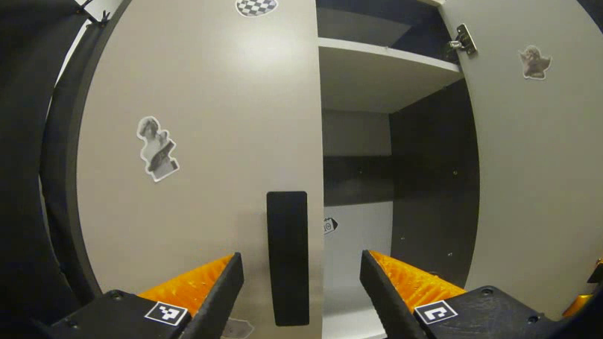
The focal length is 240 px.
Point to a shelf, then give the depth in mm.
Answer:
(387,60), 240 mm

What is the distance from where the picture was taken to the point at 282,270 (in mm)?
158

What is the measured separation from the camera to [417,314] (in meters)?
0.067

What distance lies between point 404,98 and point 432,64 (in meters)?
0.142

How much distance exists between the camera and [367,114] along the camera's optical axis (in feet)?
1.602

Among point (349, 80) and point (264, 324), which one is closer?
point (264, 324)

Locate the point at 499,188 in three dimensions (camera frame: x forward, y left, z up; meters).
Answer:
(0.219, -0.243, -0.032)

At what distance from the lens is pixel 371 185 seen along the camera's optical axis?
0.499 meters

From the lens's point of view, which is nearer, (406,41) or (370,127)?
(406,41)

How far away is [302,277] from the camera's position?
0.160 metres

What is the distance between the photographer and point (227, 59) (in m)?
0.186

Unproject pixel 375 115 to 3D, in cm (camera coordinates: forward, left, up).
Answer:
(49.1, -16.2, 13.4)

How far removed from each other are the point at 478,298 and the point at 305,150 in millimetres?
169

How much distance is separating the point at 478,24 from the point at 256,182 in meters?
0.355

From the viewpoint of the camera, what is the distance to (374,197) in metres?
0.501

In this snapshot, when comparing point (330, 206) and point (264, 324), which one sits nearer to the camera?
point (264, 324)

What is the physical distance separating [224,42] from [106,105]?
0.436 feet

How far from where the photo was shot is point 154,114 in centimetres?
17.2
